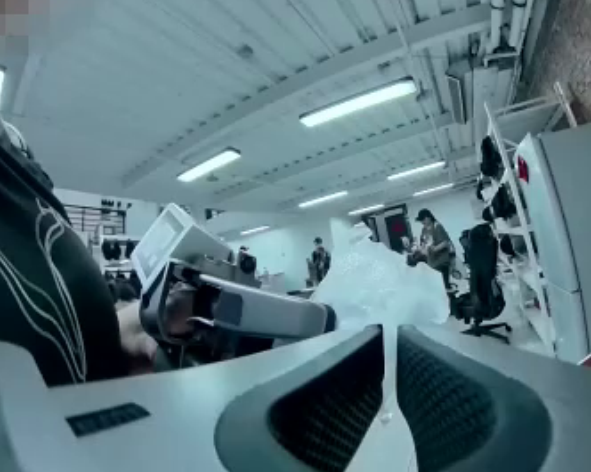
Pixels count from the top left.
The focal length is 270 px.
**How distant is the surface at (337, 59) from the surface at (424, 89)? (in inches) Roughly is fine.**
approx. 37 in

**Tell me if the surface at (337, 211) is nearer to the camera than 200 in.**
yes

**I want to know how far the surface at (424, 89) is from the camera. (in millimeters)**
approx. 2202 mm

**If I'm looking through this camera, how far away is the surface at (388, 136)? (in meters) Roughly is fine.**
approx. 3.74 m

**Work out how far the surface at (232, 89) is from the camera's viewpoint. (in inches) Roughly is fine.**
approx. 104 in

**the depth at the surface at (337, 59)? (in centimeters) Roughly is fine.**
approx. 219 cm

